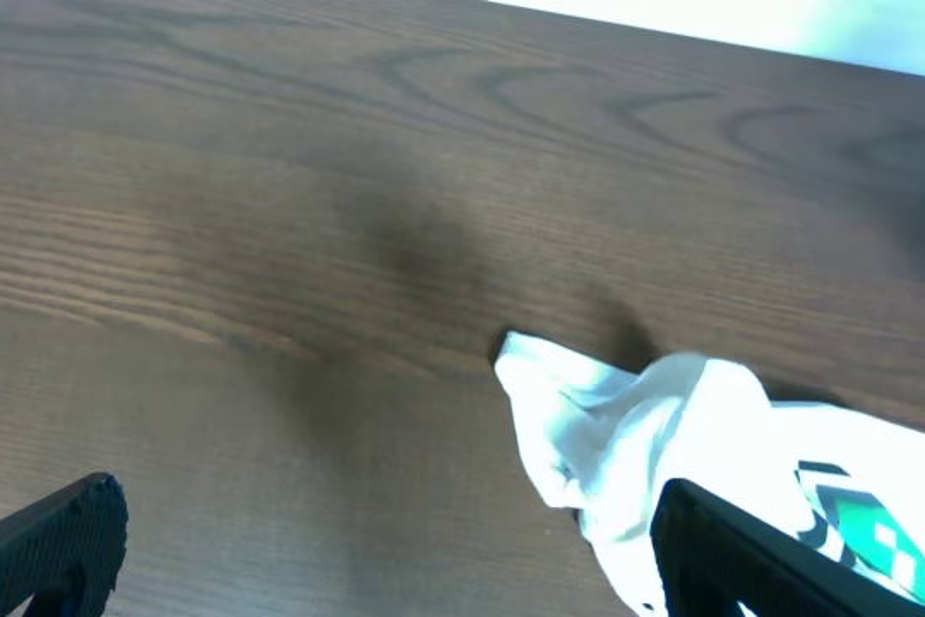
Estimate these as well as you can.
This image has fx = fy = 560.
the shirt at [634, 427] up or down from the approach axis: down
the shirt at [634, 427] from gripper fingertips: 20.6 cm
